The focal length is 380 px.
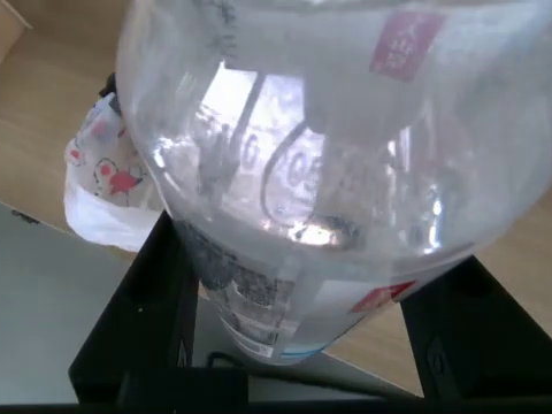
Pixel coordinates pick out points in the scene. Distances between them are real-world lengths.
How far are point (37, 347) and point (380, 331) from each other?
4.098 ft

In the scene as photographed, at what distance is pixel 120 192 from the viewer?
1.887 ft

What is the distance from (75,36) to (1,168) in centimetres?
29.7

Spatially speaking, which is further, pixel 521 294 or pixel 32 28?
pixel 32 28

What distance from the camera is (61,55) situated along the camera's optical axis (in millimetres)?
709

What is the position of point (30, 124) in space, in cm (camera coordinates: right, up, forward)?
(-45.3, 15.2, 66.5)

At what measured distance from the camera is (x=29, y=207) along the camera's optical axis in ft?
1.982

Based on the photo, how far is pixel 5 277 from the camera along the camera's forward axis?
1349mm

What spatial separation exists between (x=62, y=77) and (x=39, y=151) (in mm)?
156

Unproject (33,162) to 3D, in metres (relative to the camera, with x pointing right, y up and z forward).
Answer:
(-0.427, 0.078, 0.637)

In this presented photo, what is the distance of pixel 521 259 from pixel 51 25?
0.919 meters

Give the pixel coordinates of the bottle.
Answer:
[352, 173]

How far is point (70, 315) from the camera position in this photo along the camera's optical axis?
4.147ft

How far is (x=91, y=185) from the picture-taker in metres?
0.535

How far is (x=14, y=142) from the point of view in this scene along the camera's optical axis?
0.658m

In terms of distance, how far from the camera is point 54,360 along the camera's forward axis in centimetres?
121.1

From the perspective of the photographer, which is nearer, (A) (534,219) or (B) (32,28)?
(A) (534,219)
